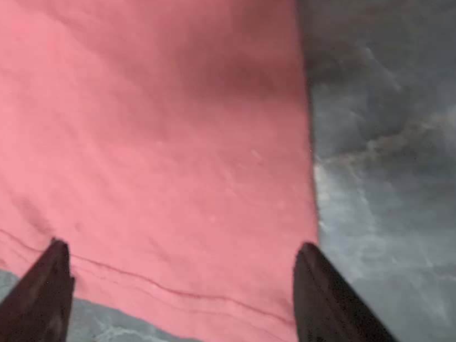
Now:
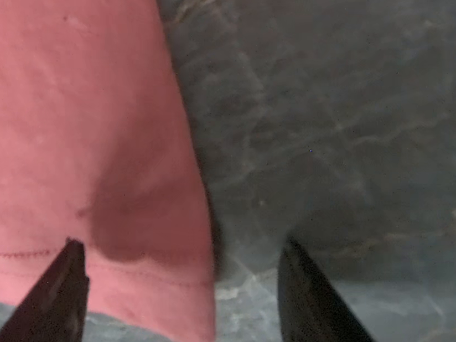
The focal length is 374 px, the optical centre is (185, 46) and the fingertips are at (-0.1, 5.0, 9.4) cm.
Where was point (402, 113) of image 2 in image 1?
out of view
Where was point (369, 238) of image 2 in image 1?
out of view
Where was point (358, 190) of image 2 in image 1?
[440, 313]
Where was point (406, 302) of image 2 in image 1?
out of view
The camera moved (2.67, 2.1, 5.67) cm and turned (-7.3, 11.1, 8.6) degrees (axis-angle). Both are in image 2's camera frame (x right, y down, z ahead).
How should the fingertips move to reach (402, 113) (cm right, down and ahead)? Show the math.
Same point in image 1: out of view, so can't triangulate
Depth ≈ 7.7 cm
Right of the camera = (x - centre x) · depth / focal length = (402 - 185) · 7.7 / 374 = 4.5 cm
Down from the camera = (y - centre y) · depth / focal length = (113 - 46) · 7.7 / 374 = 1.4 cm
Offset = (right, down, depth) - fingertips = (4.5, 1.4, 7.7) - (-0.1, 5.0, 9.4) = (4.6, -3.6, -1.7) cm
Between the fingers? no
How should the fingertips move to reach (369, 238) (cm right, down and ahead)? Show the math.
Same point in image 1: out of view, so can't triangulate
Depth ≈ 8.9 cm
Right of the camera ≈ 4.4 cm
Down from the camera ≈ 4.3 cm
Offset = (right, down, depth) - fingertips = (4.4, 4.3, 8.9) - (-0.1, 5.0, 9.4) = (4.5, -0.7, -0.5) cm
Between the fingers? maybe
